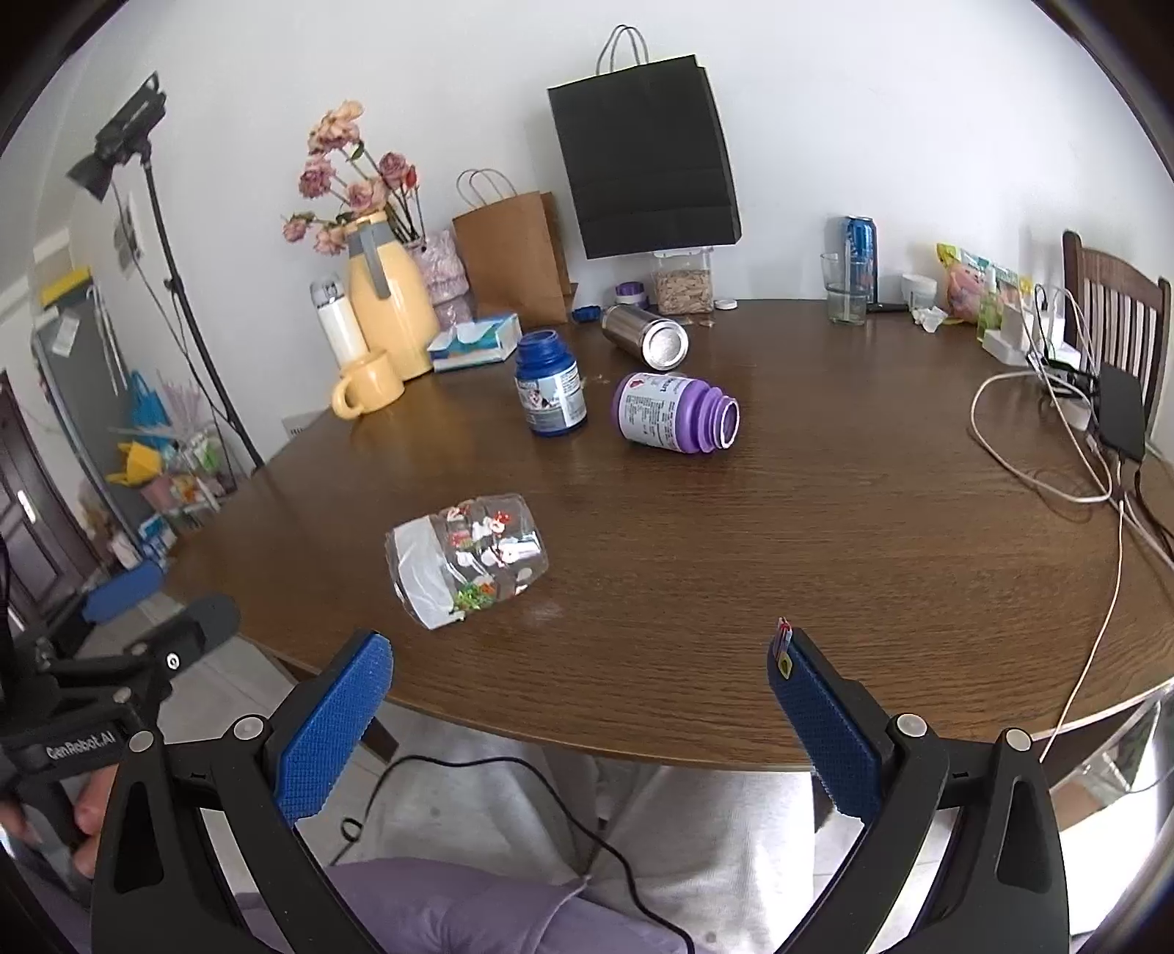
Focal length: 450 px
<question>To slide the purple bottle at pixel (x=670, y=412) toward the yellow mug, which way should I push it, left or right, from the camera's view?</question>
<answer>left</answer>
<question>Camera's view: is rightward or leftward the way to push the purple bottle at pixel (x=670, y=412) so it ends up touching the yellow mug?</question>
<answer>leftward</answer>
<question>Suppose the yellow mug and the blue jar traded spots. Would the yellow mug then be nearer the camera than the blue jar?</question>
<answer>yes</answer>
